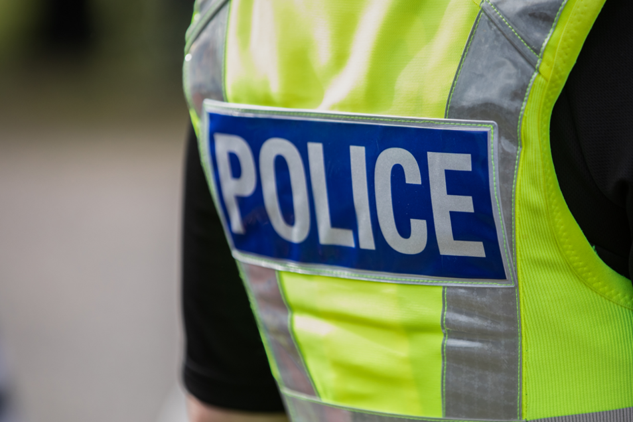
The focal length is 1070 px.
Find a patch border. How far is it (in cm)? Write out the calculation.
Position in the image: (362, 119)
Endpoints: (200, 149), (511, 236)
Span in the image = sqrt((511 - 200)^2 + (236 - 149)^2) = 323 px
True span: about 23.0 cm
Distance = focal length * true span / span in the image = 1070 * 23.0 / 323 = 76.2 cm
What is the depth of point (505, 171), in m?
0.688
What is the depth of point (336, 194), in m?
0.750
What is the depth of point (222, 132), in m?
0.794
